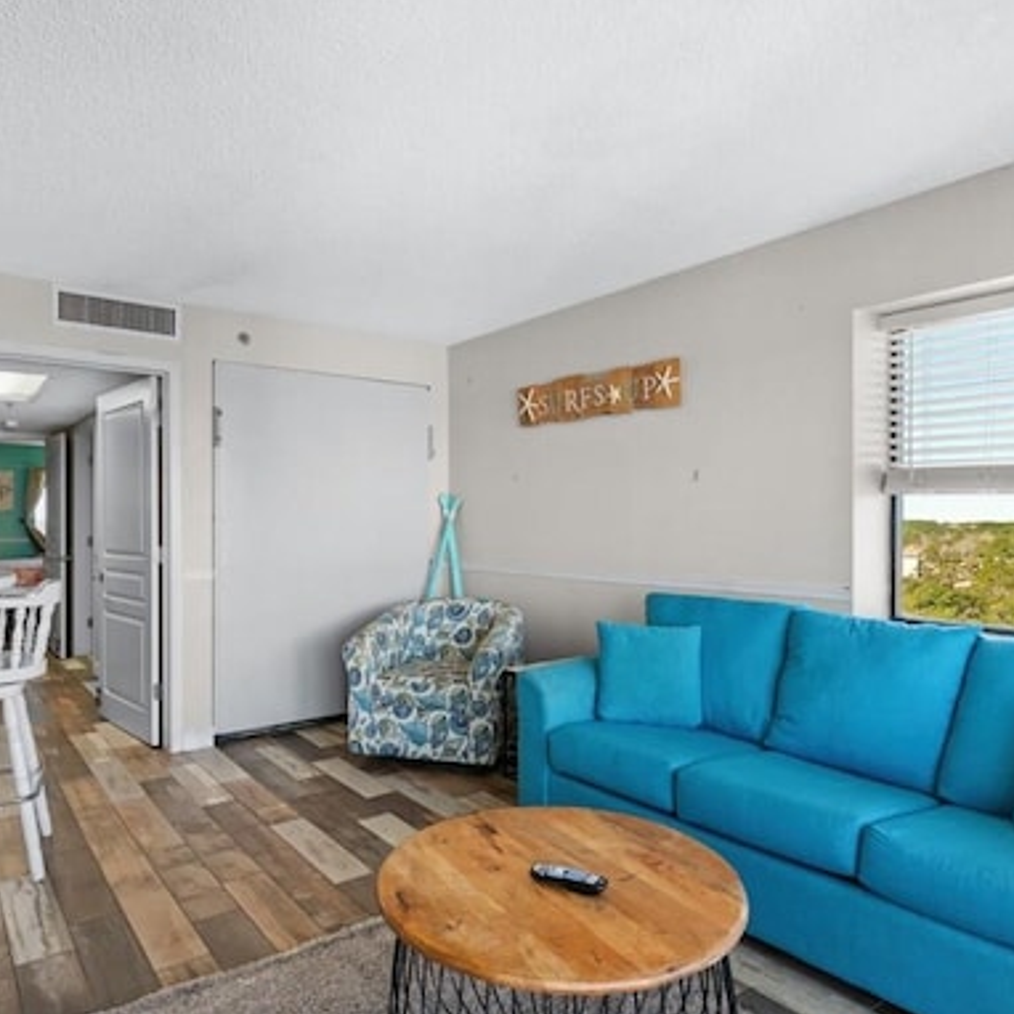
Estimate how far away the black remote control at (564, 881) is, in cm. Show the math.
Edges: (530, 867), (606, 888)
Actual size parallel to the image plane ≈ 16.3 cm
Size in the image = √((606 − 530)² + (888 − 867)²) = 79 px
Focal length ≈ 780 px
Depth = focal length × actual size ÷ size in the image = 780 × 16.3 ÷ 79 = 160.9 cm
